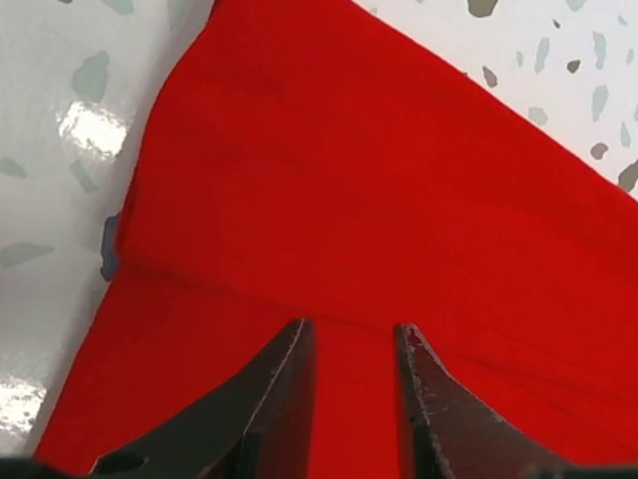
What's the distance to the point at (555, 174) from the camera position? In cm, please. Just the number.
29.4
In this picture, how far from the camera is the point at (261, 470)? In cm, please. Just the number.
8.6
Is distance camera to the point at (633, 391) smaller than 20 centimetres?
no
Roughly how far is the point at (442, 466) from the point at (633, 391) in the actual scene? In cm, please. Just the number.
33.8
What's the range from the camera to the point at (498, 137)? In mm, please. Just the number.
272
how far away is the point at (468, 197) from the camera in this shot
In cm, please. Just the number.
27.1
